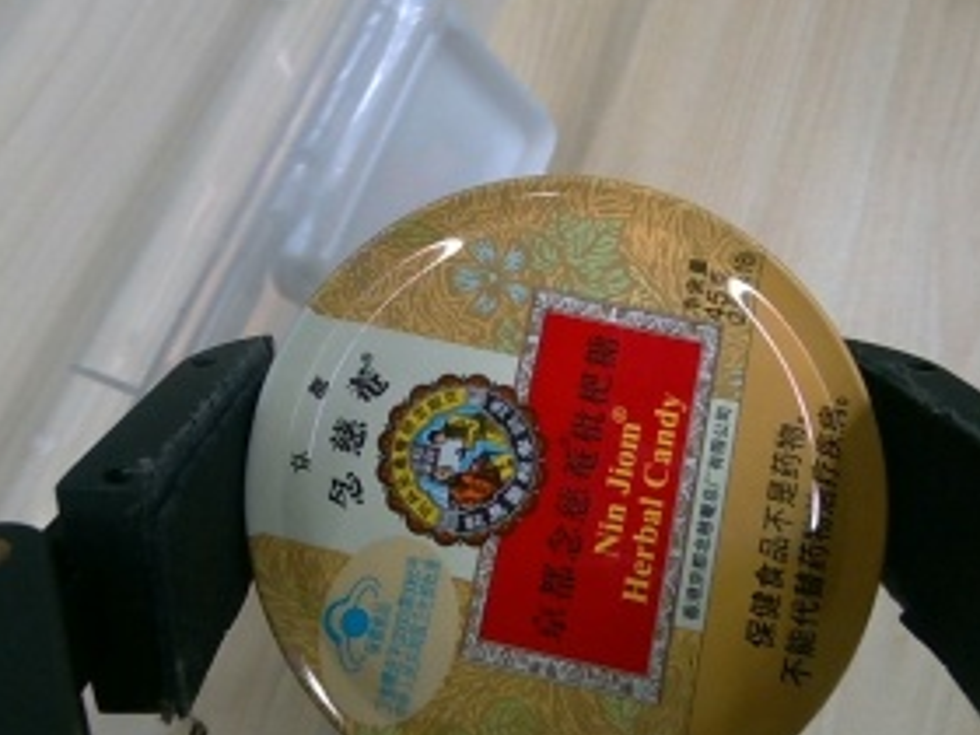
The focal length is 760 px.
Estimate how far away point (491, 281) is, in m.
0.077
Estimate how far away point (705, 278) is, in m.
0.076
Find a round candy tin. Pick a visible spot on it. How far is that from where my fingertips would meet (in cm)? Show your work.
Where the fingertips would meet: pixel (548, 386), depth ~ 11.4 cm
Round candy tin: pixel (568, 470), depth ~ 7.5 cm
Ahead = object depth - fingertip depth = 7.5 - 11.4 = -3.9 cm
Right of the fingertips ~ -0.1 cm
Down from the fingertips ~ 0.6 cm
Straight-line distance = sqrt(ahead**2 + right**2 + down**2) = sqrt((-3.9)**2 + (-0.1)**2 + 0.6**2) = 3.9 cm
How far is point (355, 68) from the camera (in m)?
0.136
